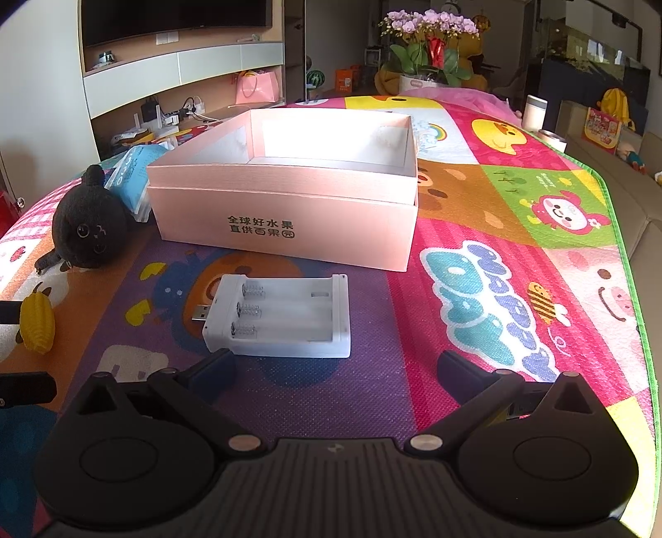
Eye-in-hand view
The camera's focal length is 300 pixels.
How far off is the point at (267, 409) from whoever took this picture, in cm? A rough figure will do.
13
From this vantage point, how far off is the point at (97, 318), in cm? A rough figure will do.
17
Do you think the point at (310, 247) or the point at (305, 89) is closer to the camera?
point at (310, 247)
The point at (223, 242) — depth, in cm? A rough figure will do.
22
The point at (399, 257) is how far from the camera, in cm? A rough figure will do.
20
Between the point at (305, 89) and the point at (399, 257), what's the distance, in cm? A rough figure will do.
287
What distance is the point at (570, 265) from the camera at, in cm? A rough figure will do.
26
